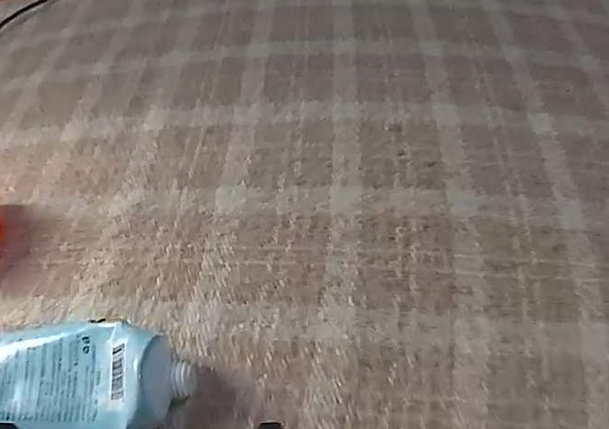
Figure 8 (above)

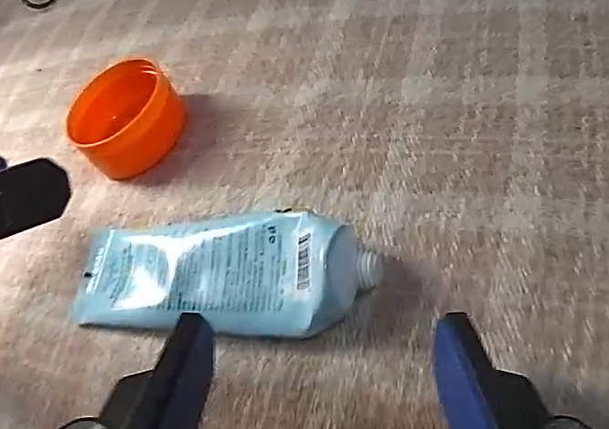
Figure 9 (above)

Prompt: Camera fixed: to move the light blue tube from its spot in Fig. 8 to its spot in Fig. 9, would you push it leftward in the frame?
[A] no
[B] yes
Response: [A] no

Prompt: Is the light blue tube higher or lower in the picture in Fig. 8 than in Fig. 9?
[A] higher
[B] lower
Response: [B] lower

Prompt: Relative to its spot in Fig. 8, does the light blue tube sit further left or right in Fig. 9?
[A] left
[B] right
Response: [B] right

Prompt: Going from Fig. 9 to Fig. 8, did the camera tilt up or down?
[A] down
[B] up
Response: [B] up

